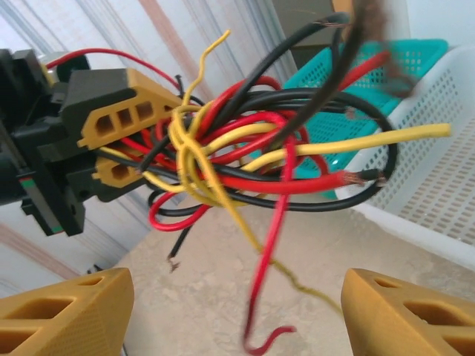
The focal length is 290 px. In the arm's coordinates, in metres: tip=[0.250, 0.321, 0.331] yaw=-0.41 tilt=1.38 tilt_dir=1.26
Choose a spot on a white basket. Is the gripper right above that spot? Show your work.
White basket: at (424, 205)
Spot straight below the gripper: below the image
Offset right in the image ≈ 0.140 m
Offset up in the image ≈ 0.241 m
Image right, in the arm's axes = (cos(yaw), sin(yaw)) = (cos(-0.41), sin(-0.41)) = (0.917, -0.399)
Image up, in the arm's axes = (-sin(yaw), cos(yaw)) = (0.399, 0.917)
Move = offset right · image right + offset up · image up = 0.140 · (0.917, -0.399) + 0.241 · (0.399, 0.917) = (0.225, 0.165) m
Target = tip + move = (0.250, 0.321) + (0.225, 0.165) = (0.475, 0.486) m
Length of the move = √(0.225² + 0.165²) = 0.279 m
Lined up (within 0.02 m)? 0.279 ≥ 0.02, so no
